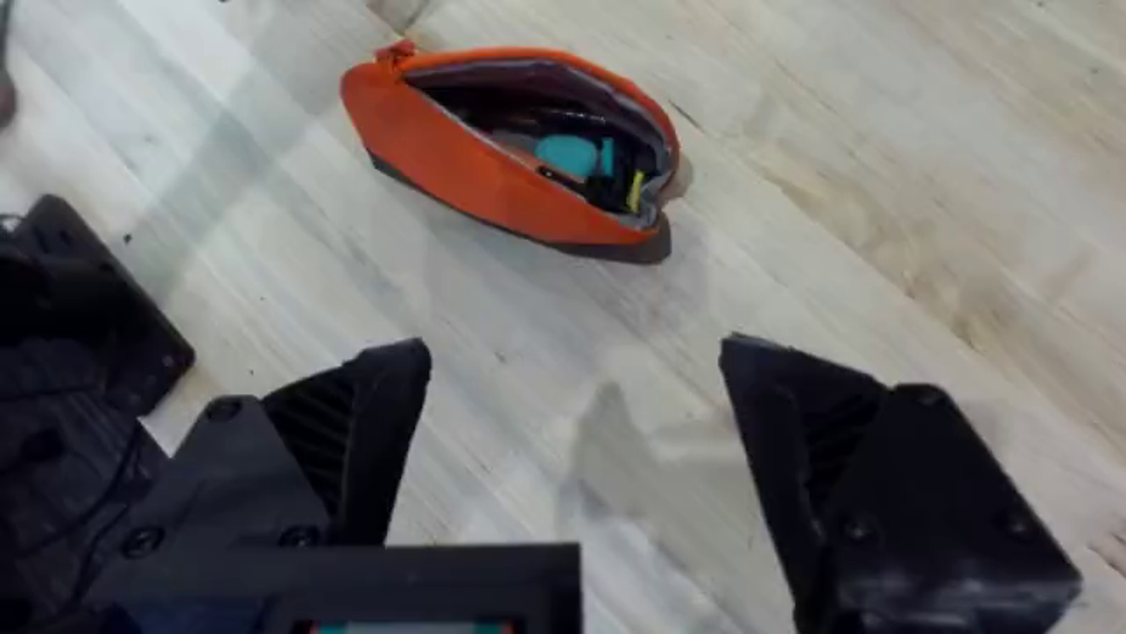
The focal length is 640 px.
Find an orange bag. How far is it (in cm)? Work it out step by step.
Pixel: (467, 164)
Opposite edges: (348, 74), (664, 187)
Apparent size = sqrt((664 - 348)**2 + (187 - 74)**2) = 336 px
Real size ~ 21.2 cm
Depth = focal length * real size / apparent size = 640 * 21.2 / 336 = 40.4 cm
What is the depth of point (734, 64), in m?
0.44
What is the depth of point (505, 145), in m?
0.43
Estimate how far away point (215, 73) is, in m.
0.52
